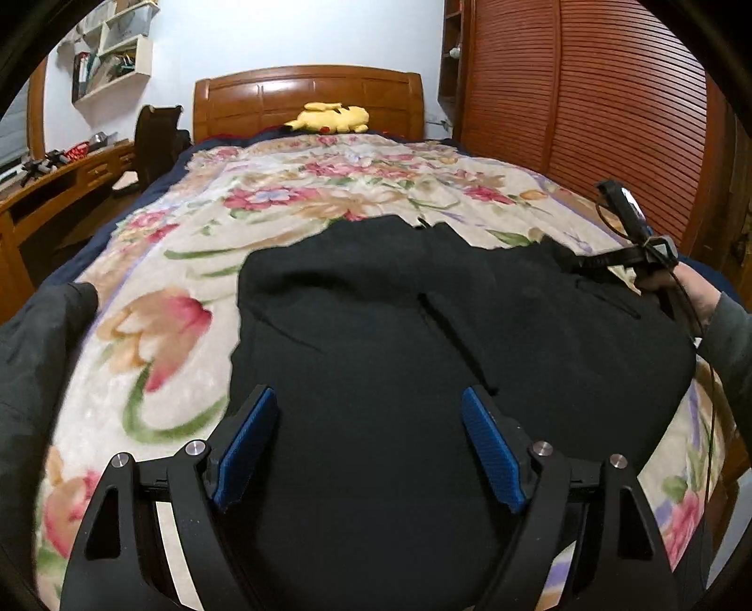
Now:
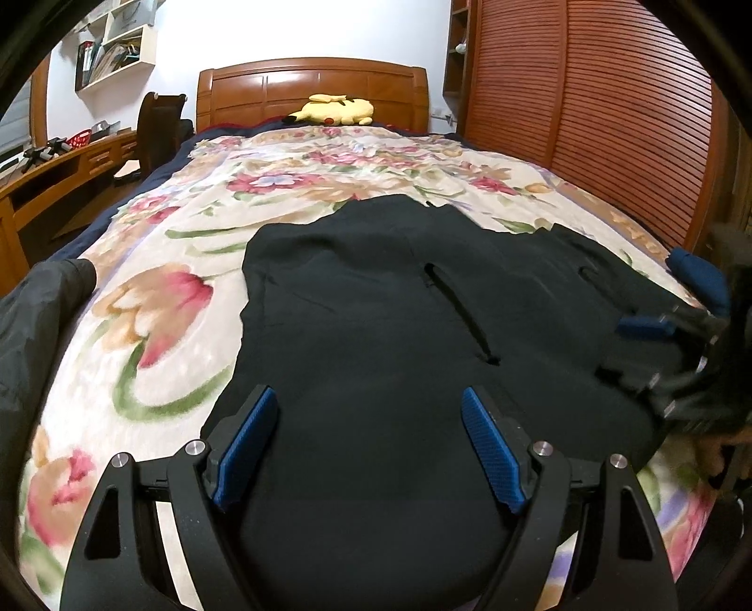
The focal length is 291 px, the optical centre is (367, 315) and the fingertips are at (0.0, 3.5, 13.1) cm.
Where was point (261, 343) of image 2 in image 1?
[257, 371]
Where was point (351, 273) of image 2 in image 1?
[347, 297]
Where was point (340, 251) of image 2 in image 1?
[334, 274]
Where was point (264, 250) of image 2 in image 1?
[258, 276]
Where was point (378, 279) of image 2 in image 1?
[372, 303]
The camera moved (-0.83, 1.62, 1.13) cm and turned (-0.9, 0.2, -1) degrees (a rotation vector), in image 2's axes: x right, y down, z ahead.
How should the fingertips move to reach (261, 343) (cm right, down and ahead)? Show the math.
In image 1: (257, 371)
Lens distortion: too large to triangulate
Estimated depth ≈ 17.7 cm
Right of the camera ≈ -6.8 cm
Down from the camera ≈ 1.8 cm
From the fingertips = (right, down, depth) - fingertips = (-6.8, 1.8, 17.7) - (0.0, 3.5, 13.1) = (-6.8, -1.7, 4.6) cm
Is that point where the fingertips would close? no
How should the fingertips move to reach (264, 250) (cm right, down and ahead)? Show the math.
In image 1: (258, 276)
Lens distortion: too large to triangulate
Estimated depth ≈ 25.3 cm
Right of the camera ≈ -9.6 cm
Down from the camera ≈ -6.0 cm
From the fingertips = (right, down, depth) - fingertips = (-9.6, -6.0, 25.3) - (0.0, 3.5, 13.1) = (-9.6, -9.5, 12.2) cm
Is that point where the fingertips would close? no
